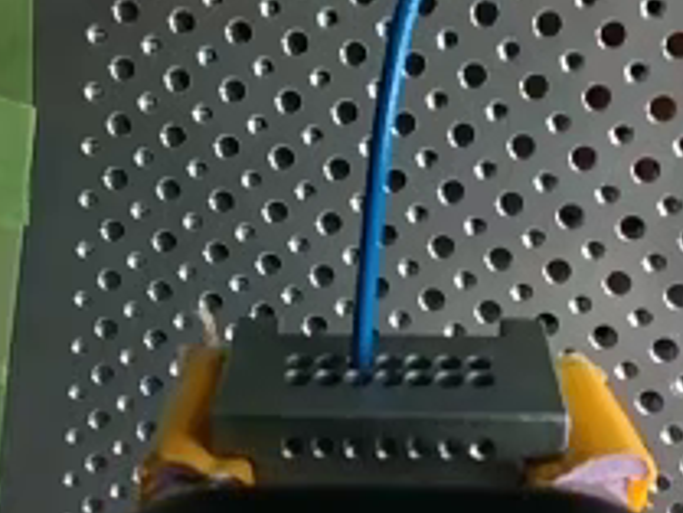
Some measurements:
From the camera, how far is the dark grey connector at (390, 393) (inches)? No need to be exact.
about 5 inches
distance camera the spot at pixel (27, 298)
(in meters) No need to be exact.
about 0.38 meters
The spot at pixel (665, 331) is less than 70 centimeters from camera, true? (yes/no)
yes
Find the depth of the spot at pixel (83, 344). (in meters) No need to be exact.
about 0.39 meters
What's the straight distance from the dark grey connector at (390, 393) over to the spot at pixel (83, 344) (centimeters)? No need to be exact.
about 29 centimeters
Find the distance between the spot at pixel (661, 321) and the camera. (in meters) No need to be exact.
about 0.33 meters
